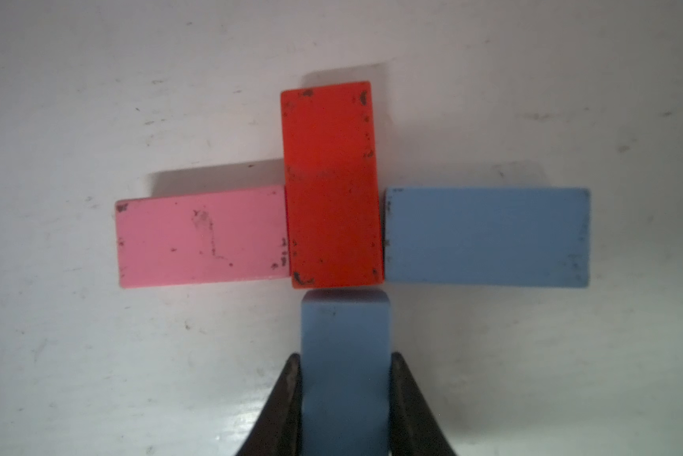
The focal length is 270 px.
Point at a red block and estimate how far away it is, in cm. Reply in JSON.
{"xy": [328, 120], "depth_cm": 8.4}
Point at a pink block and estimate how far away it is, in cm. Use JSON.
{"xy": [206, 237], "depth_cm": 8.8}
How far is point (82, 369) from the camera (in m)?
0.107
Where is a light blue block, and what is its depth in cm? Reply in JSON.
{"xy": [510, 237], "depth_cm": 8.0}
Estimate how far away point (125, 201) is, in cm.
9.0
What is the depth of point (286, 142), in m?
0.085
